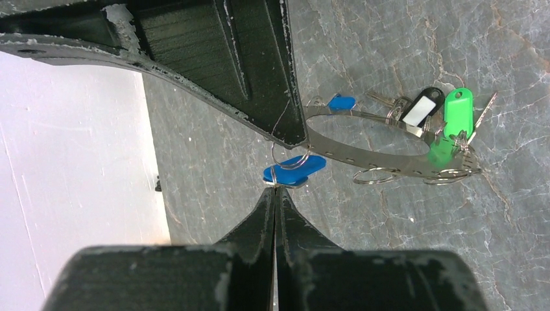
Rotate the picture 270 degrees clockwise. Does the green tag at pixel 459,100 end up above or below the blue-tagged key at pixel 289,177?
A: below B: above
B
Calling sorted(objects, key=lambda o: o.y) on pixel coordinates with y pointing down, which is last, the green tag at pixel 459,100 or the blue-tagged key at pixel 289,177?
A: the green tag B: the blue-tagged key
B
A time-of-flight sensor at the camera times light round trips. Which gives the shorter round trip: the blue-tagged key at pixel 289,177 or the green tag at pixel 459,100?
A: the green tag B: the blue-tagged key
B
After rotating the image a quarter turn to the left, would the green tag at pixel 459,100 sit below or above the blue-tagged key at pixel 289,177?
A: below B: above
B
